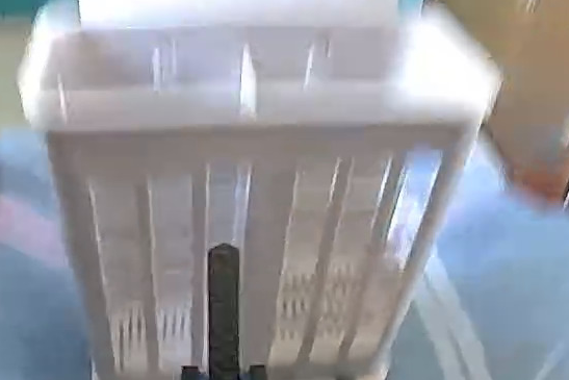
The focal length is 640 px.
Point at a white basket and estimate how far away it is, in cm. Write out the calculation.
Location: (313, 147)
Edges: (63, 215), (460, 168)
Span in pixels = sqrt((460 - 63)**2 + (215 - 168)**2) = 400 px
Real span ~ 12.5 cm
Depth = focal length * real span / span in pixels = 640 * 12.5 / 400 = 20.0 cm
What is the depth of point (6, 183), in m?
0.330
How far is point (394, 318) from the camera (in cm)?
24.4
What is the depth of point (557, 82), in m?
1.022
